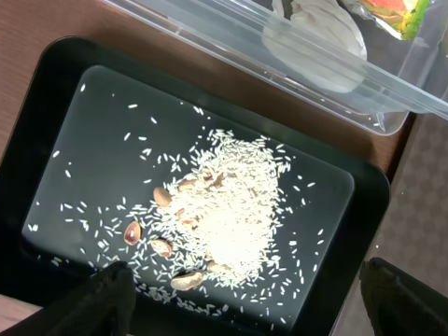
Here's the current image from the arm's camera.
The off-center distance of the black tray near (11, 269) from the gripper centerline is 18.2 cm left.
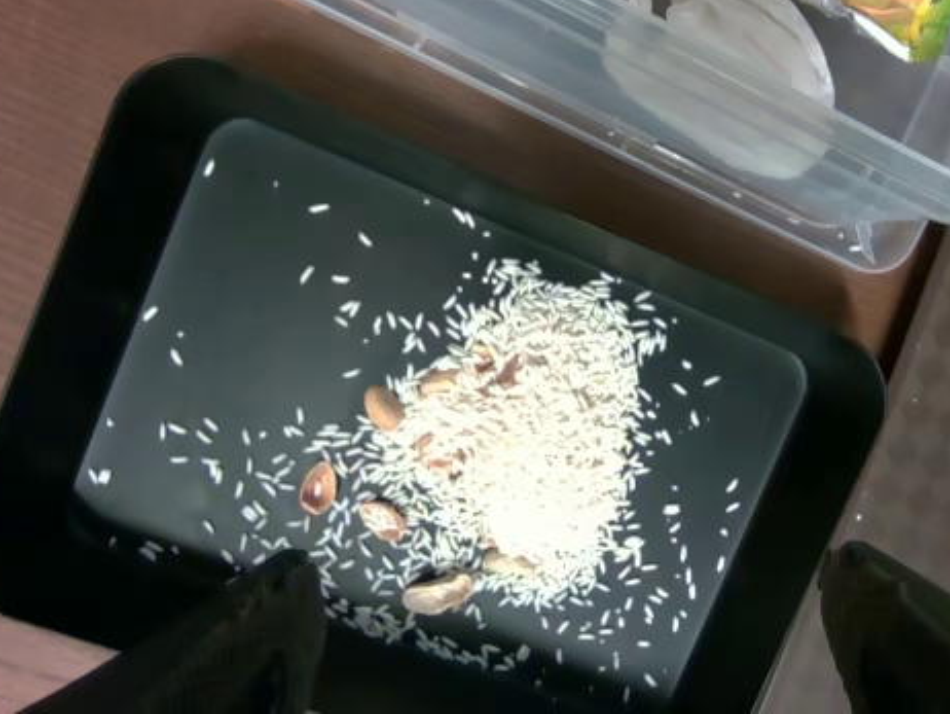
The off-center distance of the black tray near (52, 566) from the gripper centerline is 18.2 cm left.
